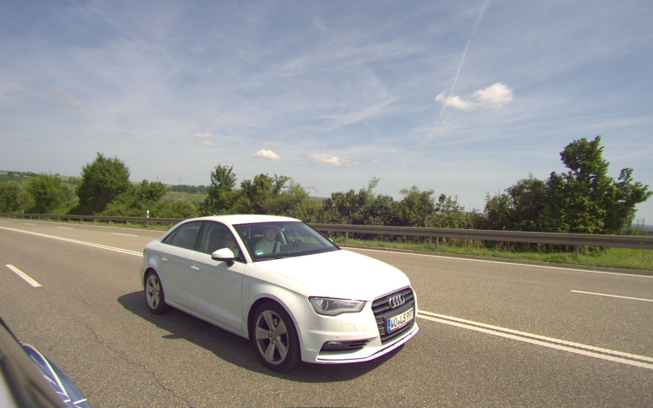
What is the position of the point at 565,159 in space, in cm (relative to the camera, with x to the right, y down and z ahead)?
(842, -146, 1173)

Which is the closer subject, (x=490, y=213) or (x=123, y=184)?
(x=490, y=213)

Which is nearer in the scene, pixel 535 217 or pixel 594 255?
pixel 594 255

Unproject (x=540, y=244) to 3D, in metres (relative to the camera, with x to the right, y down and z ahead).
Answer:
(7.31, 1.35, 11.30)

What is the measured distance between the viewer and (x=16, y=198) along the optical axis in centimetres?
6385

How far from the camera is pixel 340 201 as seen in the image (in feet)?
60.9

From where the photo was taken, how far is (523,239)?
10.1 metres

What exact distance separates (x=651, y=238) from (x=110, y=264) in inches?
554

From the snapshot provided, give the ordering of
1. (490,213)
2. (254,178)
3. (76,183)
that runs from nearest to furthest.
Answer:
(490,213), (254,178), (76,183)

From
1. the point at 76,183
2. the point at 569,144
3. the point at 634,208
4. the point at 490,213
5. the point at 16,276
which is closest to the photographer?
the point at 16,276

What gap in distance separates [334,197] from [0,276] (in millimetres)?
13699

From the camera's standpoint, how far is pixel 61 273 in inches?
319

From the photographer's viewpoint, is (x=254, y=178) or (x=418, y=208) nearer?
(x=418, y=208)

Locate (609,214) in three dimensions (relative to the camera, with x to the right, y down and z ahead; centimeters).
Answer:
(908, 34, 1070)

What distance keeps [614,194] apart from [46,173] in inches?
2824

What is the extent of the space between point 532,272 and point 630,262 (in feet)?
9.85

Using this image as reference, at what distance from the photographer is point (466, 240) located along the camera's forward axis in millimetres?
12978

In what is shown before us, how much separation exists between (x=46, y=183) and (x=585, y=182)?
67258 mm

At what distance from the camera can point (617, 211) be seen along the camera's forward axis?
10601mm

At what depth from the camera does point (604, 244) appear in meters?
8.88

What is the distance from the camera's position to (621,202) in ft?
34.9

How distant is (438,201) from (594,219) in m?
5.58

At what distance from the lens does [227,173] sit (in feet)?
88.3
